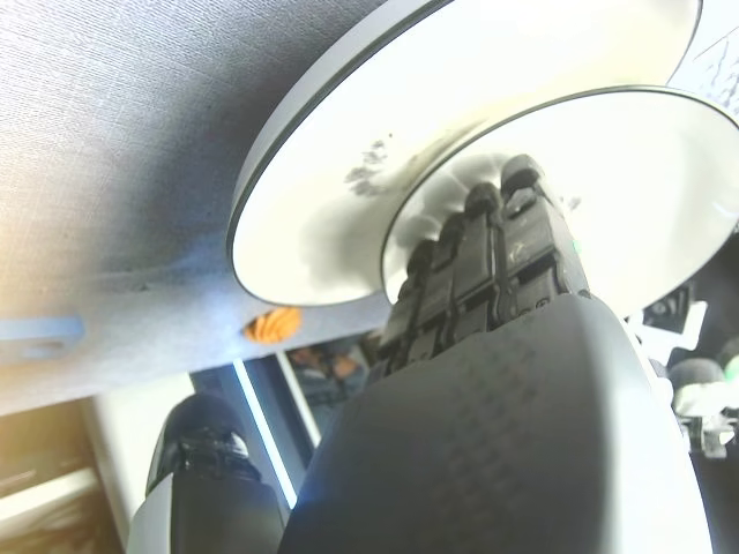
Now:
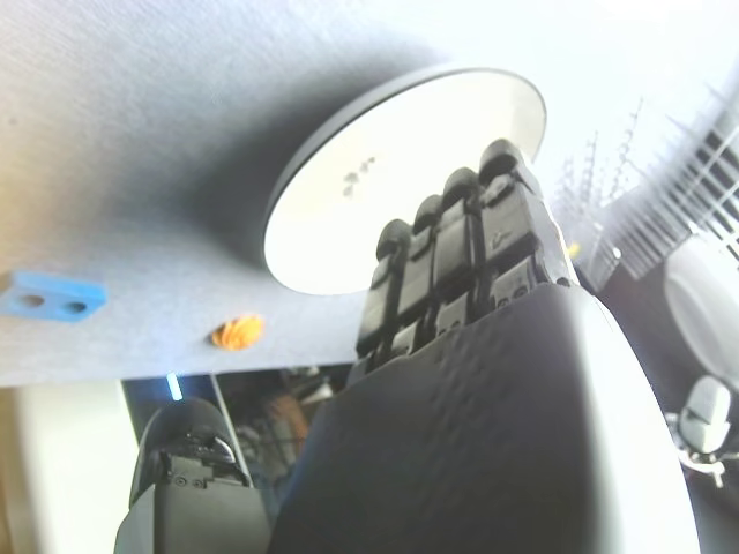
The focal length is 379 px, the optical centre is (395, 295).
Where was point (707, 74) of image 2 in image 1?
out of view
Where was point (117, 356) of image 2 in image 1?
[139, 365]
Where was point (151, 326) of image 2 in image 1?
[166, 336]
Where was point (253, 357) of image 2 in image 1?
[300, 337]
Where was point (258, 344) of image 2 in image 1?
[300, 331]
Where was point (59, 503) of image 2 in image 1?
[136, 469]
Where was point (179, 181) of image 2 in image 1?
[115, 185]
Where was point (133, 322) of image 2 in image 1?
[141, 337]
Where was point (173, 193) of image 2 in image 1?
[115, 201]
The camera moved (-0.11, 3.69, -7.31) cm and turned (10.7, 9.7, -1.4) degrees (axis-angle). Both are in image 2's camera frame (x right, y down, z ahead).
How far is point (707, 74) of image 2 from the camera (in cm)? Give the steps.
In image 1: out of view, so can't triangulate
Depth ≈ 37.2 cm
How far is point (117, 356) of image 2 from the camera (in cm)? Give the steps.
In image 1: (139, 365)
Lens distortion: small
Without the rotation = (139, 365) rotated by (-10.7, -9.7, 1.4) degrees = (9, 450)
Shift in x = 9 − 117 = -108 px
Pixels from centre = 9 − 395 = -386 px
Depth = (focal length × move right − pixels from centre × move ahead) / shift = (379 × (-0.11) − (-386) × (-7.31)) / (-108) = (-41.69 − 2821.66) / (-108) = -2863.35 / (-108) = 26.5 cm
